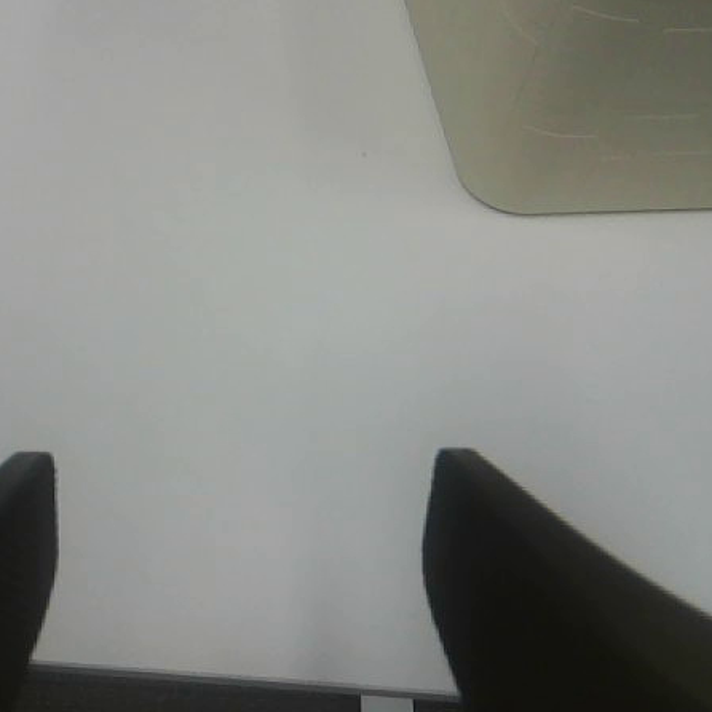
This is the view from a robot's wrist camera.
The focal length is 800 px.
The forward offset of the beige box at (593, 80) from the gripper's fingertips along the approach axis is 25.3 centimetres.
In the camera picture, the vertical way to aim at the beige box at (593, 80) is up.
To grasp the beige box at (593, 80), the jaws have to slide right.
